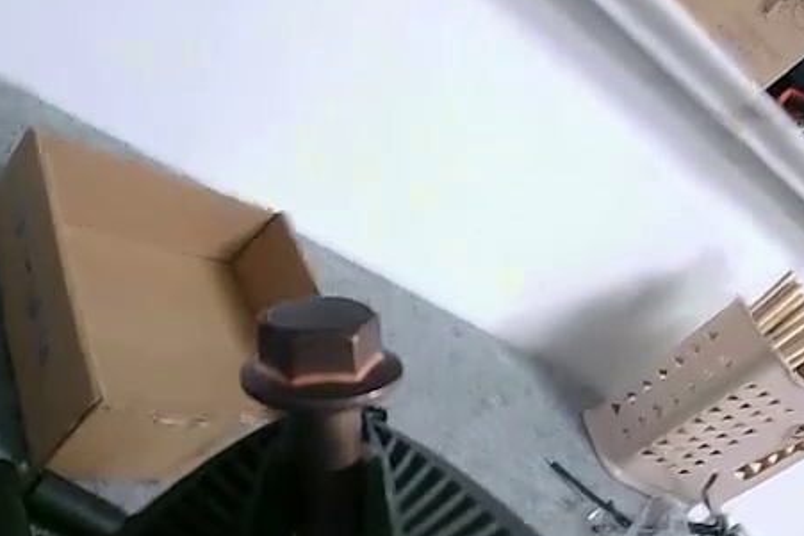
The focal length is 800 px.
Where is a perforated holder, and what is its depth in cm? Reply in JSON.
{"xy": [722, 408], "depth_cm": 59.4}
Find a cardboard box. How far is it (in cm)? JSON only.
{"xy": [141, 275], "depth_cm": 42.0}
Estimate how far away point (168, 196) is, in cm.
41.8
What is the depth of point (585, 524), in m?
0.556
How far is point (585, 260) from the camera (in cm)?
64.2
